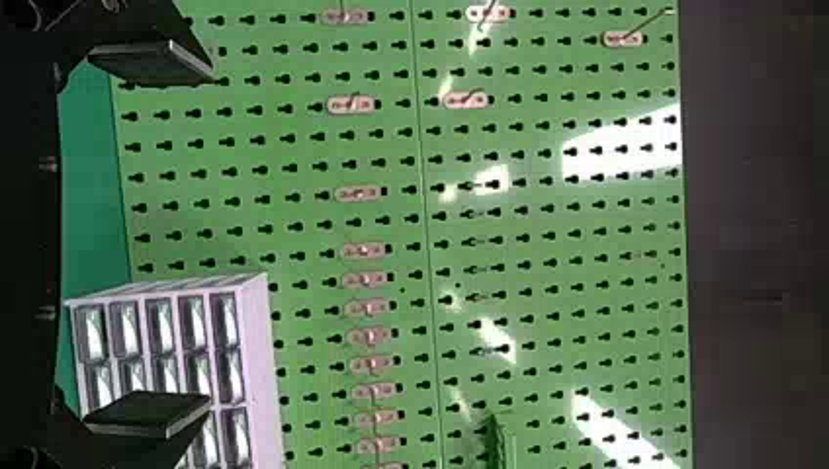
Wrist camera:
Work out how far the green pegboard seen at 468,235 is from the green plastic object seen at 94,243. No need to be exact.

The direct distance between the green pegboard seen at 468,235 and the green plastic object seen at 94,243 works out to 573 mm.

